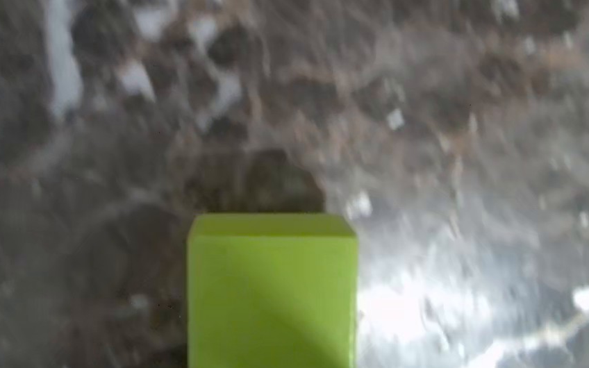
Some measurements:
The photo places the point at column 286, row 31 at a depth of 9 cm.
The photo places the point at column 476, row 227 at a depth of 11 cm.
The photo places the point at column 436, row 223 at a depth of 11 cm.
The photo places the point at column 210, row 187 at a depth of 10 cm.
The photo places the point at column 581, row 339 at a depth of 12 cm.
